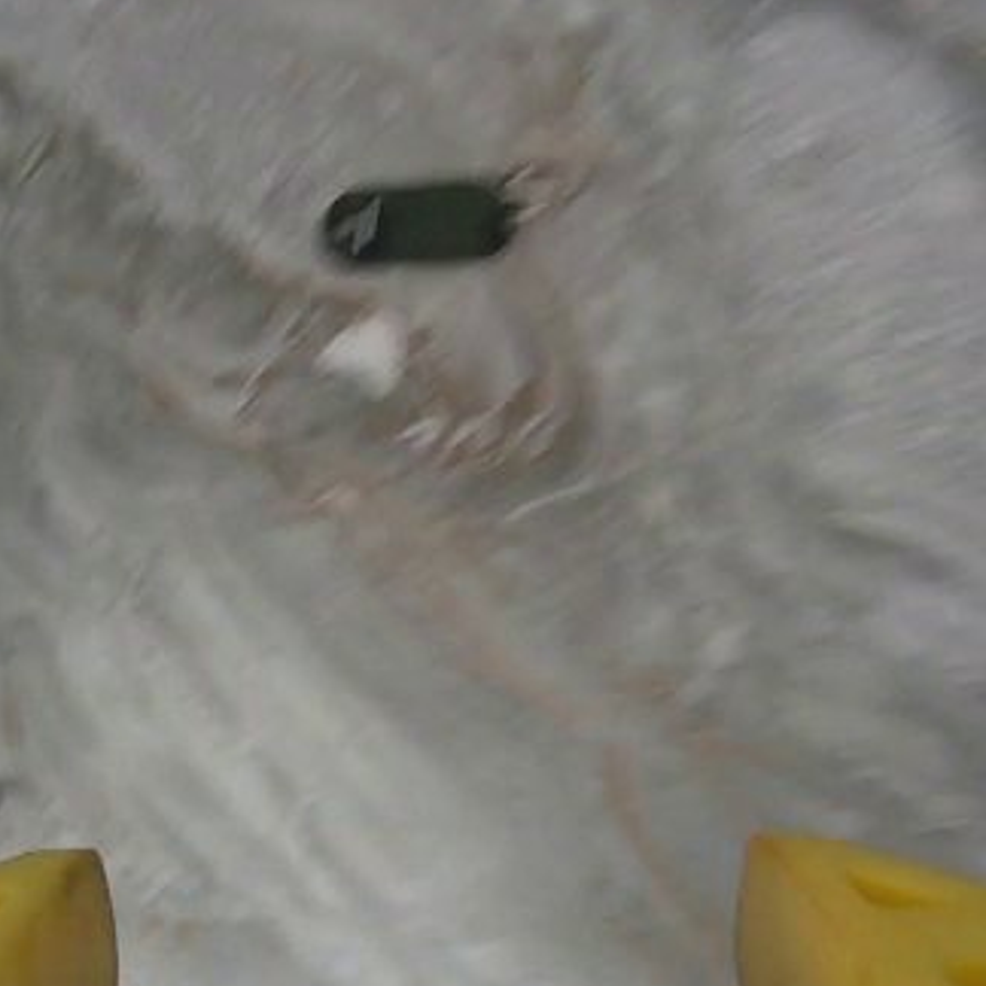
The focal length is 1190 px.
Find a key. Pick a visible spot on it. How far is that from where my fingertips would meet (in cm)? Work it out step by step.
Where the fingertips would meet: at (425, 901), depth ≈ 9.3 cm
Key: at (418, 223), depth ≈ 28.0 cm
Forward = object depth - fingertip depth = 28.0 - 9.3 = 18.7 cm
Right of the fingertips ≈ 0.1 cm
Down from the fingertips ≈ -8.9 cm
Total distance = sqrt(forward^2 + right^2 + down^2) = sqrt(18.7^2 + 0.1^2 + (-8.9)^2) = 20.7 cm
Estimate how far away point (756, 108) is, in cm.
26.8
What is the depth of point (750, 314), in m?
0.244
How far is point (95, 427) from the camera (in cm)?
28.8
